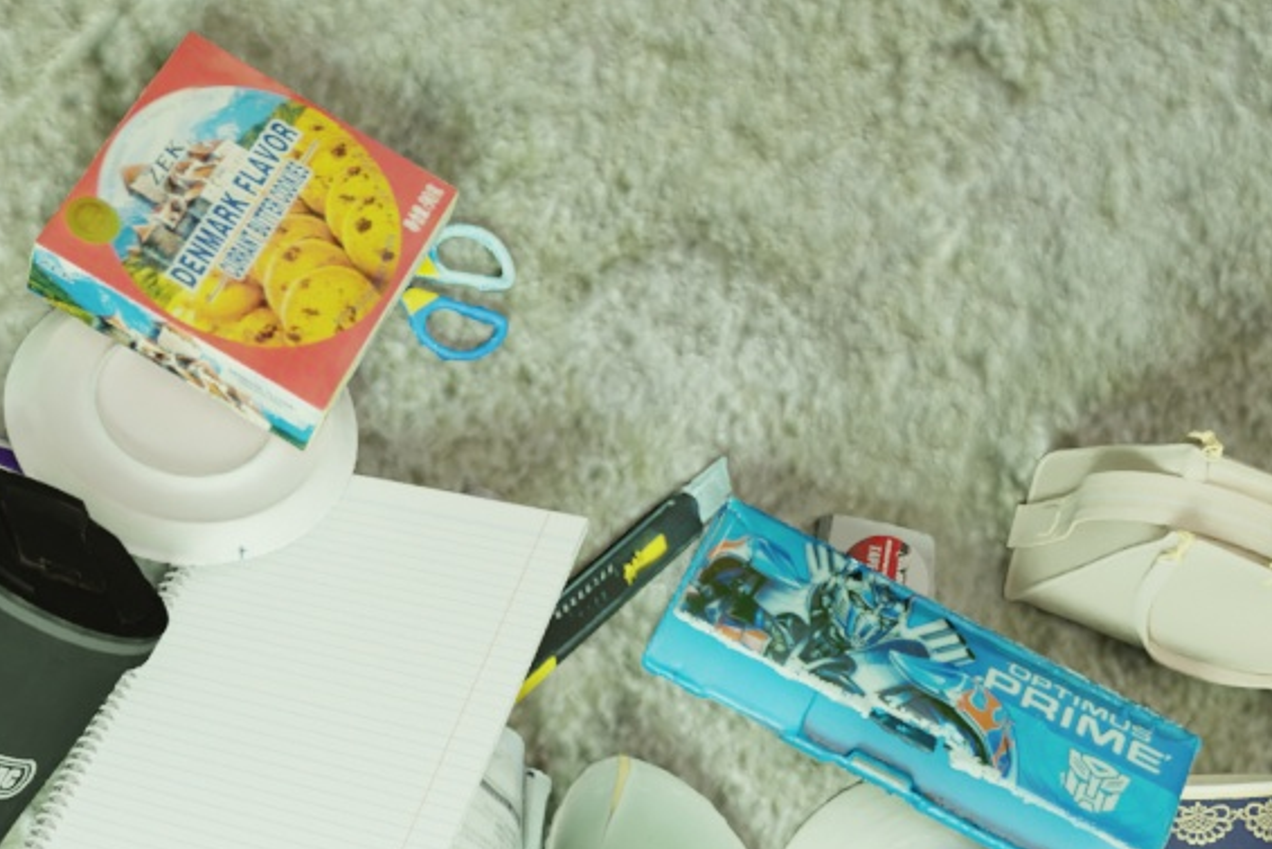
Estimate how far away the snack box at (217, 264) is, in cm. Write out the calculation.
Edge pixels: (97, 153), (380, 319)
Real size ≈ 14.6 cm
Size in pixels = sqrt((380 - 97)^2 + (319 - 153)^2) = 328 px
Focal length ≈ 2070 px
Distance from the camera = focal length * real size / size in pixels = 2070 * 14.6 / 328 = 92.1 cm
